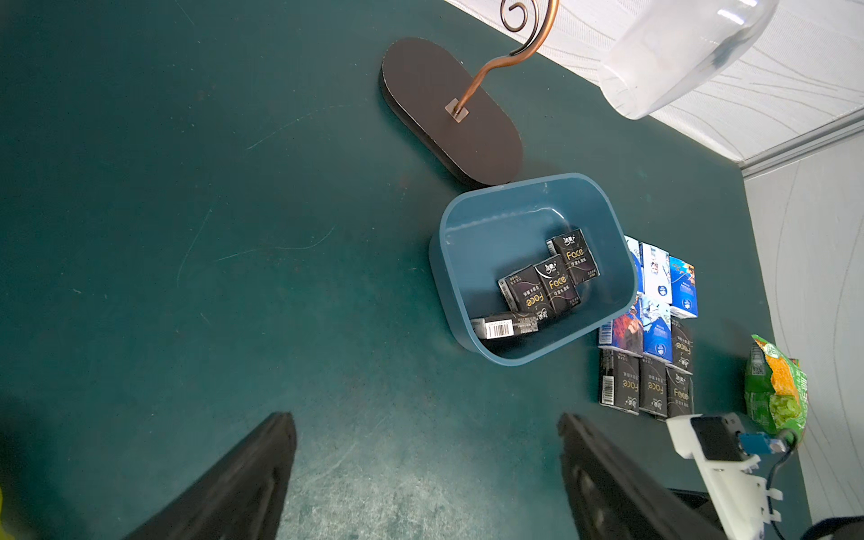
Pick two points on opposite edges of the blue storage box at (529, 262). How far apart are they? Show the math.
Actual span ≈ 16.9 cm
Opposite edges: (501, 185), (560, 346)
Span in the image = √((560 - 501)² + (346 - 185)²) = 171 px
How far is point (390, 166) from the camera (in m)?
0.352
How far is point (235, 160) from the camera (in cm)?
29.6
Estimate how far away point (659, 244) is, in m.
0.485
